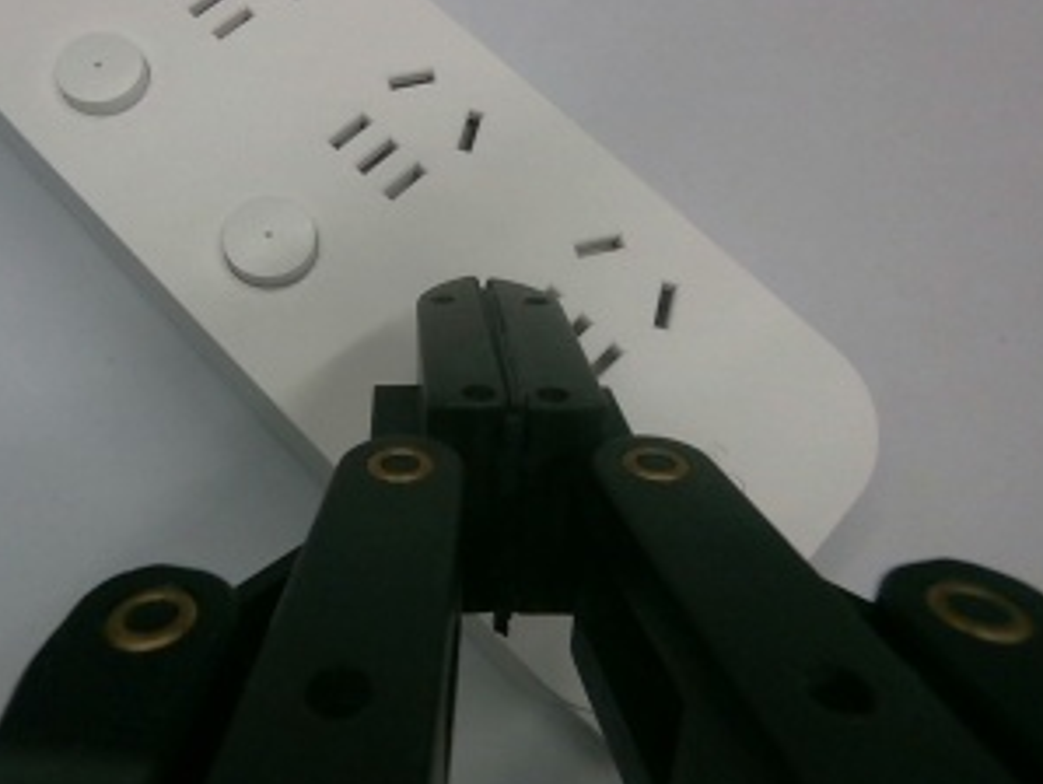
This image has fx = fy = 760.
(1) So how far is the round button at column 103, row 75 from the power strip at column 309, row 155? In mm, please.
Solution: 36 mm
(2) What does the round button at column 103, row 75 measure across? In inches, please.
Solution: 0.5 in
